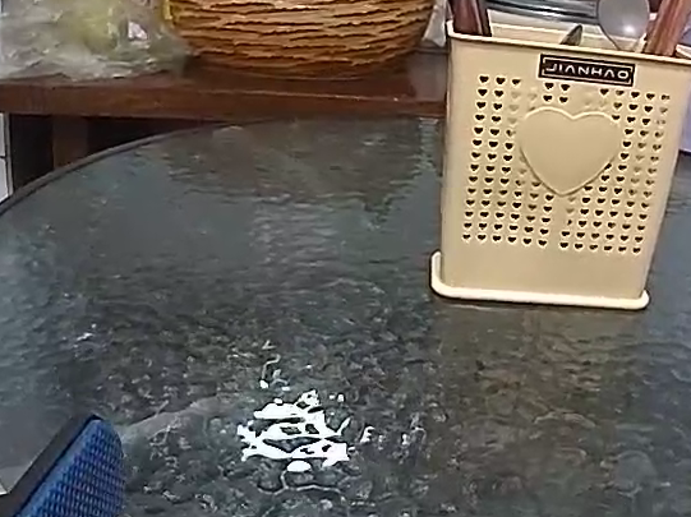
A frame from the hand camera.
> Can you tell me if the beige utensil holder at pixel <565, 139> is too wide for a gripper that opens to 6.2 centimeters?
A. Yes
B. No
A
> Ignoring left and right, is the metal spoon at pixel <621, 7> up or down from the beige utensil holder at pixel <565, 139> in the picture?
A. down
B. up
B
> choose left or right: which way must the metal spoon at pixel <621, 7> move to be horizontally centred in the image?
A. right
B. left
B
